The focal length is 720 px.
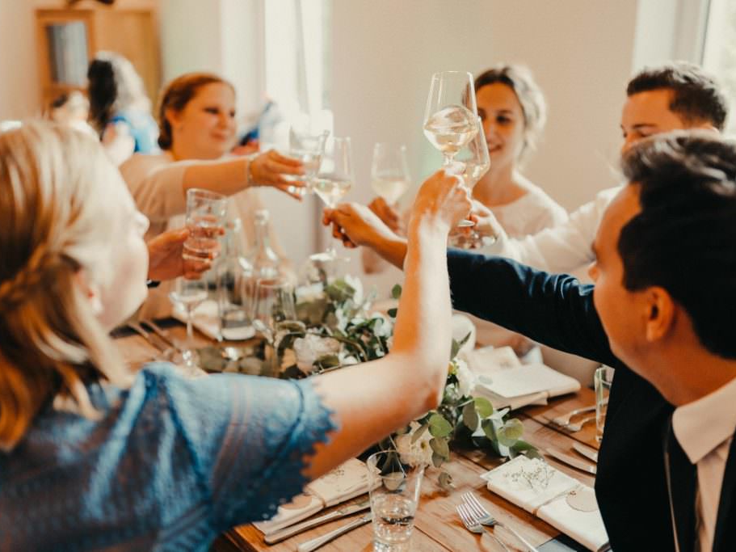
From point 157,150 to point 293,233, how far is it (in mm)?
1030

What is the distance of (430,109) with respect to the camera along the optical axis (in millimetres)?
1318

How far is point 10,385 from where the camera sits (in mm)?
736

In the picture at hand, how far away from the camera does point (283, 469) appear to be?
0.79 m

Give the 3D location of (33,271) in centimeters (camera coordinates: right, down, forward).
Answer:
(-34, 0, 72)

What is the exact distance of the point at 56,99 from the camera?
535 cm

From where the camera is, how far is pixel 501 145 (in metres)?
2.68

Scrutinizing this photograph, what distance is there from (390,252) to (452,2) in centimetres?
207

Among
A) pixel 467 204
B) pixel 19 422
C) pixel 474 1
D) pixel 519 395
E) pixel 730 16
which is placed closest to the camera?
pixel 19 422

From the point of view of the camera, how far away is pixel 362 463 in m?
1.36

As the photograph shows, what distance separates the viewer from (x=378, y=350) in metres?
1.45

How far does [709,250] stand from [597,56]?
1.92 meters

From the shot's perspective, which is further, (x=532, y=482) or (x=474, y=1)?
(x=474, y=1)

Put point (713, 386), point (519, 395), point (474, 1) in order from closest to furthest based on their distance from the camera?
1. point (713, 386)
2. point (519, 395)
3. point (474, 1)

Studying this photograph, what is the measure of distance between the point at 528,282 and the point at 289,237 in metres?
3.10

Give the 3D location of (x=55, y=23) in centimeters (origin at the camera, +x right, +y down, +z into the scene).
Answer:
(-232, -187, 530)

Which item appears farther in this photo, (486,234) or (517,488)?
(486,234)

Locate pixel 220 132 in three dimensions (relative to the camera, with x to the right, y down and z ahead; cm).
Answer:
(-62, -60, 302)

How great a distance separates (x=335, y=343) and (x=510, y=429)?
1.29 feet

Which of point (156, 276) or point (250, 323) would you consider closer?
point (156, 276)

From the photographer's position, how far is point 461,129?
1300mm

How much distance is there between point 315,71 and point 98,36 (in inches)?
70.2

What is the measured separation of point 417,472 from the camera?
1148 mm
